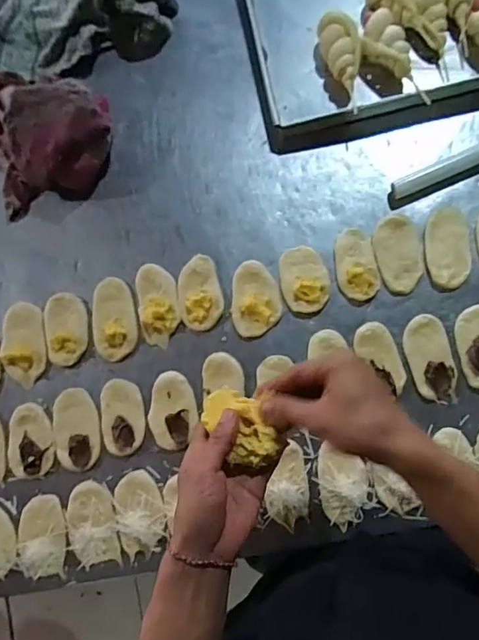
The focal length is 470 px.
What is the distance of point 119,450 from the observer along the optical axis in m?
0.575

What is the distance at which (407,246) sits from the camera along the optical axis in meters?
0.582

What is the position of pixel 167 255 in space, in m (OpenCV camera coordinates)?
(-0.086, -0.072, 0.632)

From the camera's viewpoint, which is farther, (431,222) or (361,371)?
(431,222)

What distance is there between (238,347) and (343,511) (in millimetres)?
235

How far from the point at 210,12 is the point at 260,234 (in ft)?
1.039

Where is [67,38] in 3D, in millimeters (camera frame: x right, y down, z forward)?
(-211, -343, 692)

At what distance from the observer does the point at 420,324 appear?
21.83 inches

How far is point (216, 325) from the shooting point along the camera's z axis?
59.5 centimetres

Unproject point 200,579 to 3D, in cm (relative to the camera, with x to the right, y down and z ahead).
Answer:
(-3.0, 20.8, 34.7)

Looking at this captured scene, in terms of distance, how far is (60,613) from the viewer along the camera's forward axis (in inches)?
53.16

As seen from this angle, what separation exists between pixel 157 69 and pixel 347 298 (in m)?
0.397

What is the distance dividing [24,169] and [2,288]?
0.152 meters

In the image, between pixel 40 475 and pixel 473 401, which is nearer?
pixel 473 401

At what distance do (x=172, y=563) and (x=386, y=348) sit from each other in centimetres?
34.3

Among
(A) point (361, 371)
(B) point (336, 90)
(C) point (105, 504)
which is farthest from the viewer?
(B) point (336, 90)

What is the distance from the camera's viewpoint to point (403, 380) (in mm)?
536

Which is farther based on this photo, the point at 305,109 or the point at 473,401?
the point at 305,109

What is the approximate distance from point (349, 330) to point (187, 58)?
422mm

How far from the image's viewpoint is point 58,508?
56.8 cm

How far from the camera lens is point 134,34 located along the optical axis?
0.686 metres

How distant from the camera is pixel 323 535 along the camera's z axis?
1.681 ft

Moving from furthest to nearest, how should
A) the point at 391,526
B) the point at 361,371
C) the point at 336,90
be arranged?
the point at 336,90
the point at 391,526
the point at 361,371
